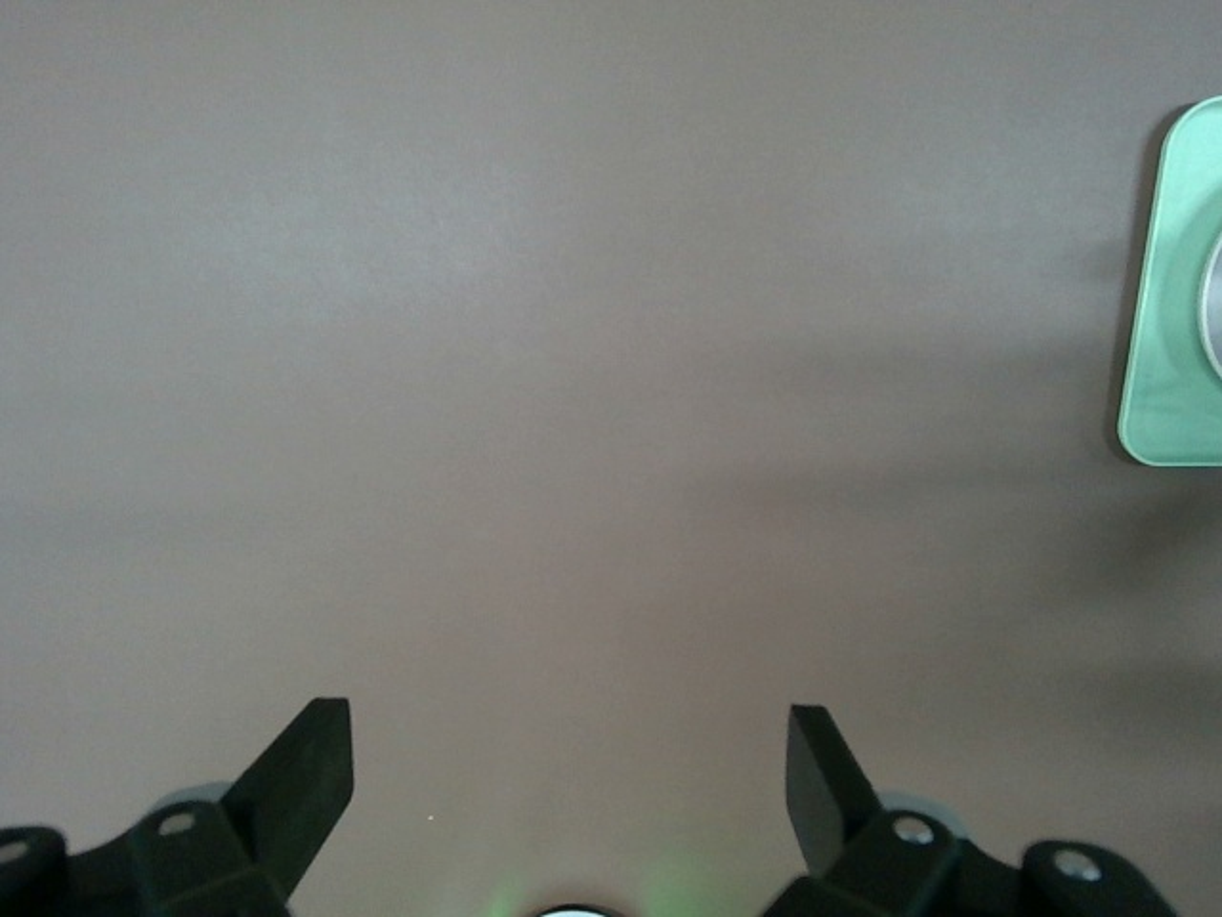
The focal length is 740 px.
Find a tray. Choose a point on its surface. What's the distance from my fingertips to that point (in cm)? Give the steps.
Where the fingertips would meet: pixel (570, 746), depth ~ 16.4 cm
Tray: pixel (1165, 304), depth ~ 55.0 cm
Forward = object depth - fingertip depth = 55.0 - 16.4 = 38.6 cm
Right of the fingertips ~ 42.2 cm
Down from the fingertips ~ -18.4 cm
Straight-line distance = sqrt(forward**2 + right**2 + down**2) = sqrt(38.6**2 + 42.2**2 + (-18.4)**2) = 60.1 cm
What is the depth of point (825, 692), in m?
0.634
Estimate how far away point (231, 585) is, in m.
0.626
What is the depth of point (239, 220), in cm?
55.9
